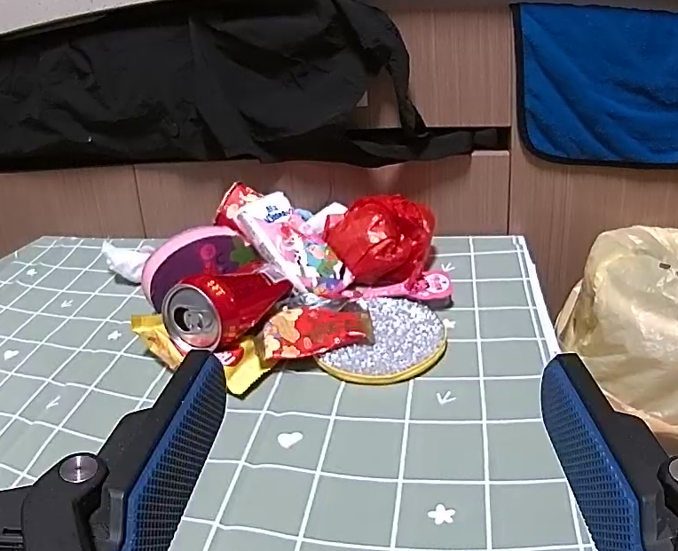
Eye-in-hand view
Input: Which one is farther, camera-wise: the spot at (46, 56) or the spot at (3, 261)?
Output: the spot at (3, 261)
Input: From the camera's point of view, which is nearer: the spot at (337, 45) or the spot at (474, 544)?
Output: the spot at (474, 544)
Input: From where this photo was taken, how far away is the spot at (469, 21)? (Unit: mm)
Output: about 501 mm
Input: Relative to the camera, is the spot at (520, 428) nearer than the spot at (511, 502)?
Output: nope
